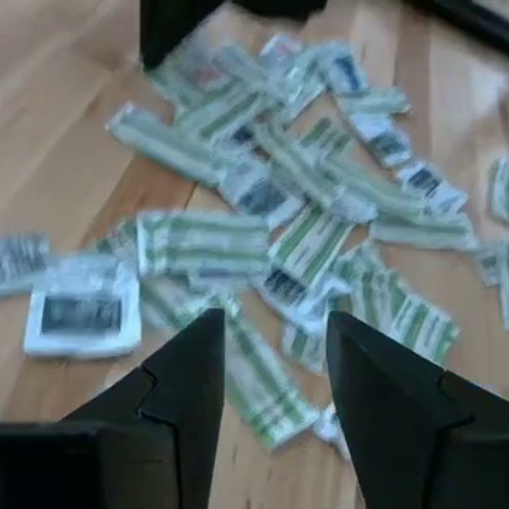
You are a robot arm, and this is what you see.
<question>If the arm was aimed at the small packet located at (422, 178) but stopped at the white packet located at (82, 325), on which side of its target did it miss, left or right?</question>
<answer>left</answer>
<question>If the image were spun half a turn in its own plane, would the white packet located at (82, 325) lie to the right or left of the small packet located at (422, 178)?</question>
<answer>right</answer>
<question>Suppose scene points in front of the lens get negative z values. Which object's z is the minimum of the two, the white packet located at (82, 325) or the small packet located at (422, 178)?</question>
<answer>the small packet</answer>
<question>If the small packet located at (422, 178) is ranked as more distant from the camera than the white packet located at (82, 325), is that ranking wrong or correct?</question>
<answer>correct</answer>
